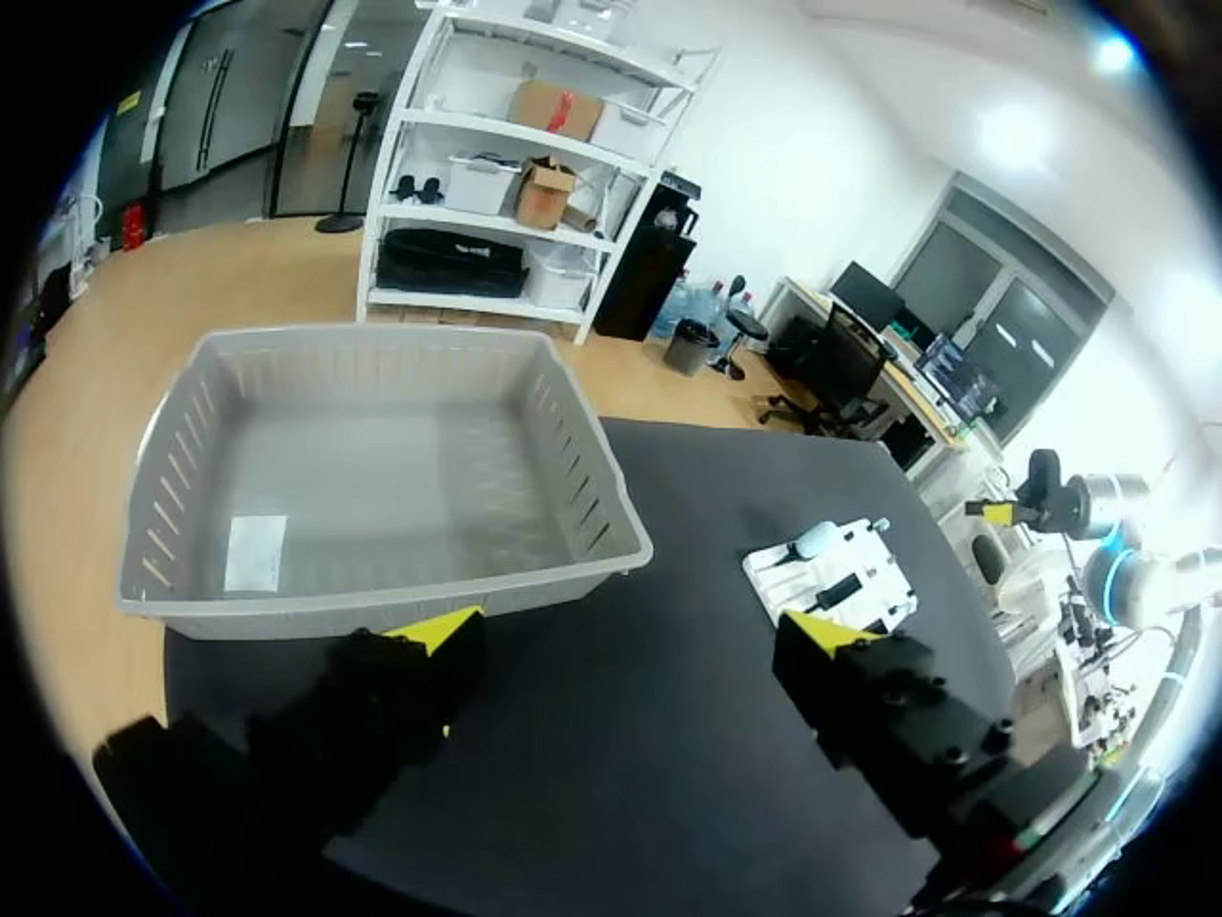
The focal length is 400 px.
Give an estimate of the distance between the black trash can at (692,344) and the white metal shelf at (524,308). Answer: They're about 91.7 cm apart.
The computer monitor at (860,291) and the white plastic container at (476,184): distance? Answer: Roughly 247.8 cm in a straight line.
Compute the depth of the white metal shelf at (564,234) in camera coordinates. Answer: 151.6 cm, roughly.
